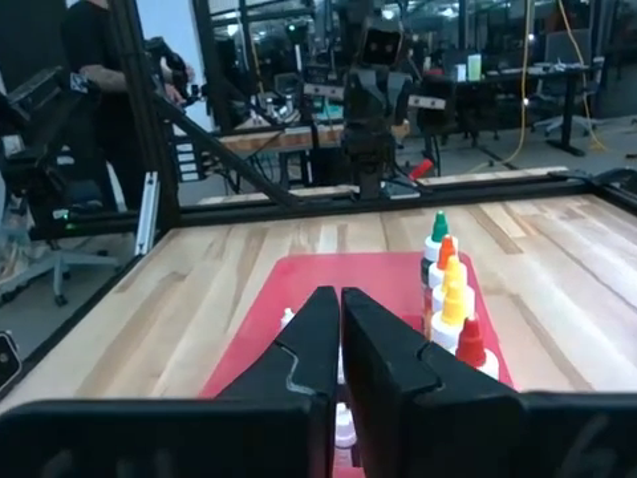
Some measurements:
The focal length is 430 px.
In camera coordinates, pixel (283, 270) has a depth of 17.0 in.
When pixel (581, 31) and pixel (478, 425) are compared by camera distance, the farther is pixel (581, 31).
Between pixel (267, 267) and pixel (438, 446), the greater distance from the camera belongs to pixel (267, 267).
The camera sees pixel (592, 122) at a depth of 183.4 in.
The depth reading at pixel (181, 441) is 1.4 in.
